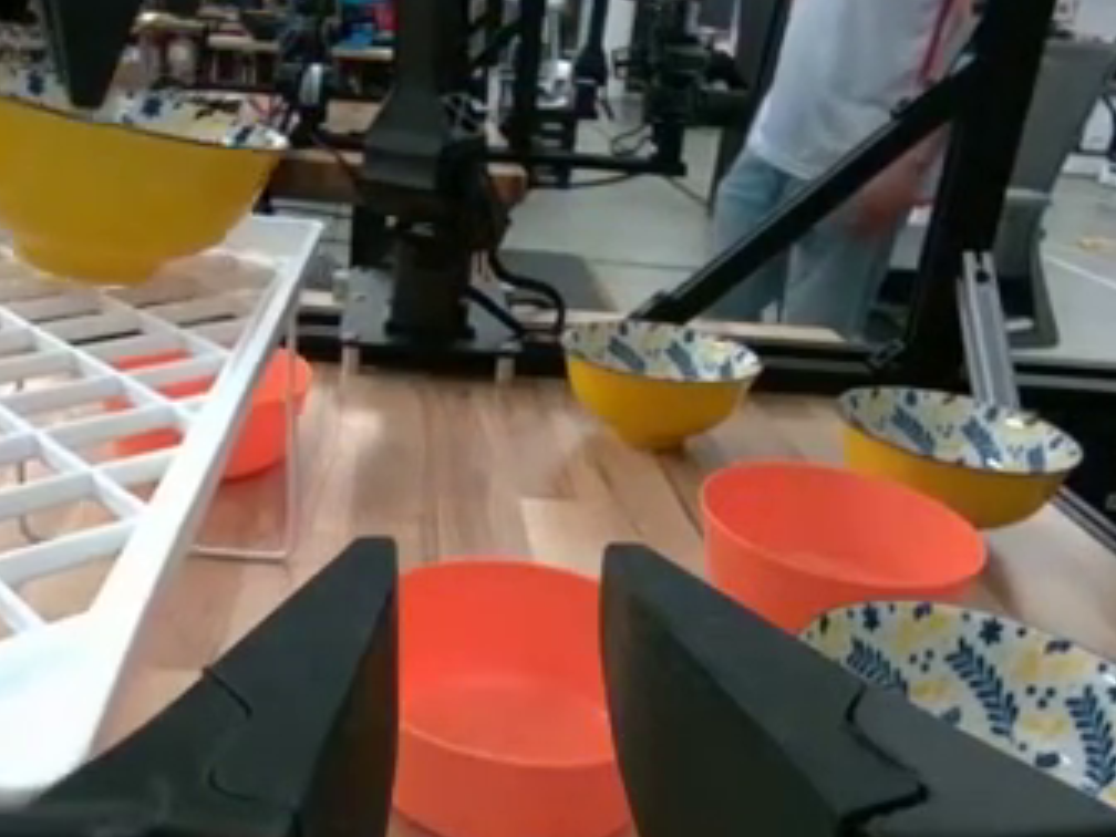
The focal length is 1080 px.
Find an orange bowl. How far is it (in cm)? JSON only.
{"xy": [513, 785], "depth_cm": 31.4}
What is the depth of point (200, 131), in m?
0.378
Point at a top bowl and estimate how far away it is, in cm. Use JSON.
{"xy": [114, 197], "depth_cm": 32.5}
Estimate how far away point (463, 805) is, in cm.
32.0
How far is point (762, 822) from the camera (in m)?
0.071
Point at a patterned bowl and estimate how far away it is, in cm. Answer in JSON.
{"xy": [636, 386], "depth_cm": 62.3}
